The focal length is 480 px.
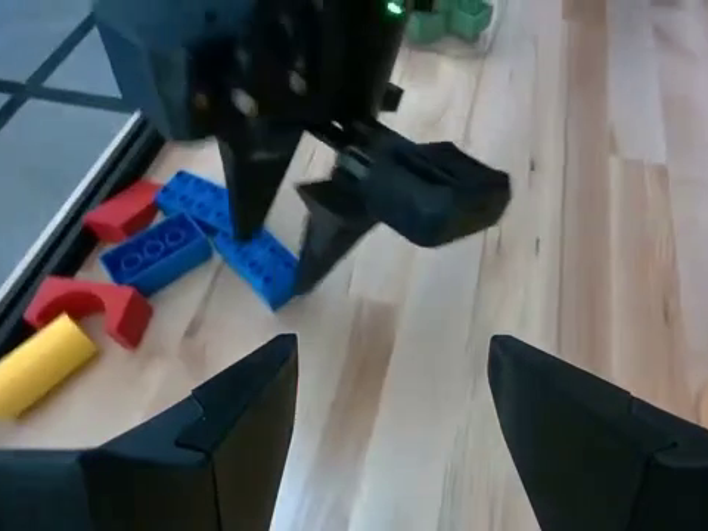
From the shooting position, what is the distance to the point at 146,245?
0.32 metres

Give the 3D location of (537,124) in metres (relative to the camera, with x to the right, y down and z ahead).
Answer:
(0.155, -0.119, 0.403)

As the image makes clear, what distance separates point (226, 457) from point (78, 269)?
32.2cm

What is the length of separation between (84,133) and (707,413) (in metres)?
1.86

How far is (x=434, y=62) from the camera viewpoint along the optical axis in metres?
0.45

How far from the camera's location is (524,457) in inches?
3.42

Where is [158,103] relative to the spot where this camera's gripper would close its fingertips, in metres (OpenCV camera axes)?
(-0.068, -0.068, 0.033)

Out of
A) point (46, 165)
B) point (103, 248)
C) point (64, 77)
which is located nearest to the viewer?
point (103, 248)

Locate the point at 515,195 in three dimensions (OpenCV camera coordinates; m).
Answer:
(0.122, -0.053, 0.360)

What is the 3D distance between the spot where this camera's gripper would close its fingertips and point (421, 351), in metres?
0.19

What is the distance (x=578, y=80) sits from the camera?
0.43 meters

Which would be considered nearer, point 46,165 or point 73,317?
point 73,317

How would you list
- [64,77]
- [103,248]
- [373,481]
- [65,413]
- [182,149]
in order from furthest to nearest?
[64,77], [182,149], [103,248], [65,413], [373,481]

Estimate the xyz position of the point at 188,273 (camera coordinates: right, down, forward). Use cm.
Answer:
(-11.4, 0.6, 32.8)

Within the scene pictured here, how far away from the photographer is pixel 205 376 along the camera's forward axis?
287mm

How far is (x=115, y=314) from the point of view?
27.9 centimetres

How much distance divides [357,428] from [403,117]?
10.44 inches

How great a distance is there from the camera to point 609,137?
0.39m

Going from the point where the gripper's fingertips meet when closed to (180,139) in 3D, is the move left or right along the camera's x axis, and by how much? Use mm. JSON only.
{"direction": "left", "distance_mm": 63}

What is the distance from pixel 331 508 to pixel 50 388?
17.8 centimetres

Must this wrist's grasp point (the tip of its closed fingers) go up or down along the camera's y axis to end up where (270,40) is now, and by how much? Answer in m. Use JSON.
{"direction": "up", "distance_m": 0.087}

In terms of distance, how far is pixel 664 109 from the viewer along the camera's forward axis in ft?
1.34

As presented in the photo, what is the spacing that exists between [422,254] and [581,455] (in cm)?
26.7

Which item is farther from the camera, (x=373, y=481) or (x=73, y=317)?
(x=73, y=317)

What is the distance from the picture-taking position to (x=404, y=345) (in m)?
0.29

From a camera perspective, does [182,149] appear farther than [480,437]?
Yes

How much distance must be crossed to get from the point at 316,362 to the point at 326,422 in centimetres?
3.7
